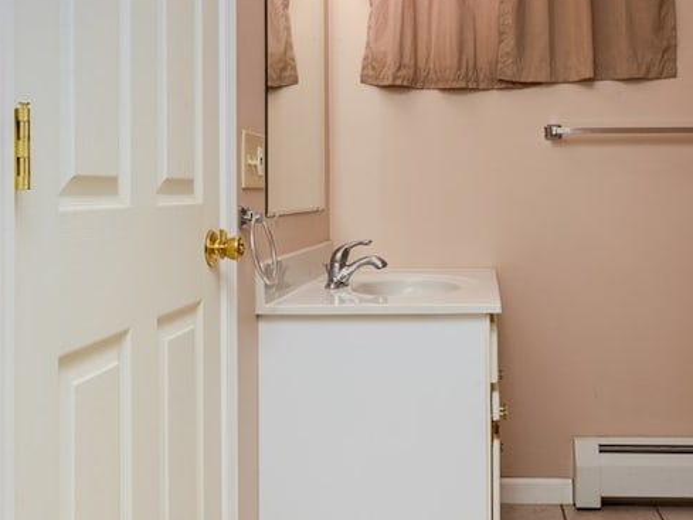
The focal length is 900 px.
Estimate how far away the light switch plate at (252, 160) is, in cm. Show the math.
Opposite edges: (253, 132), (252, 190)
Actual size ≈ 13.1 cm
Apparent size = sqrt((253 - 252)^2 + (190 - 132)^2) = 58 px
Depth = focal length * actual size / apparent size = 900 * 13.1 / 58 = 203.3 cm
